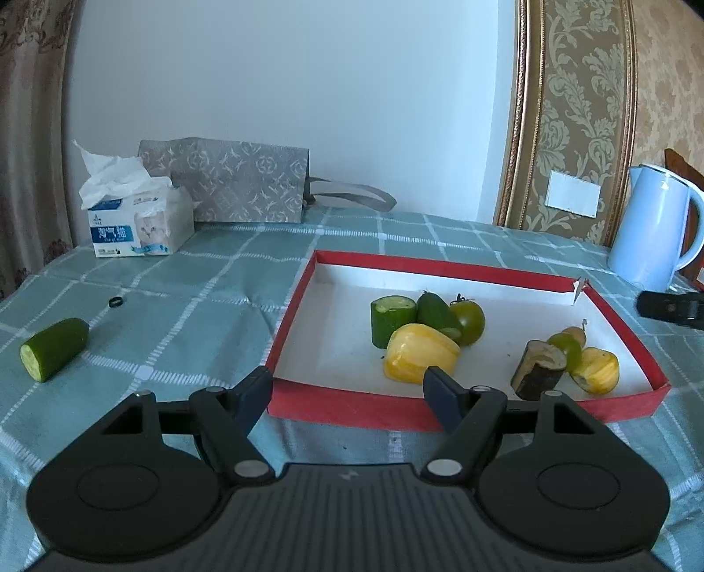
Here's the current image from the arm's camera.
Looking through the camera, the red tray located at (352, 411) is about 0.172 m away.
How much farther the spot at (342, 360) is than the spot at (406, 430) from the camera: 0.056 m.
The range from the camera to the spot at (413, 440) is 0.177 m.
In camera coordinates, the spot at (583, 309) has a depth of 0.311 m.
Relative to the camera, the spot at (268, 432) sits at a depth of 0.174 m.
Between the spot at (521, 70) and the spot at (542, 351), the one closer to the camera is the spot at (542, 351).
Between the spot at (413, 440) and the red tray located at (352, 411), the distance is 0.043 m.
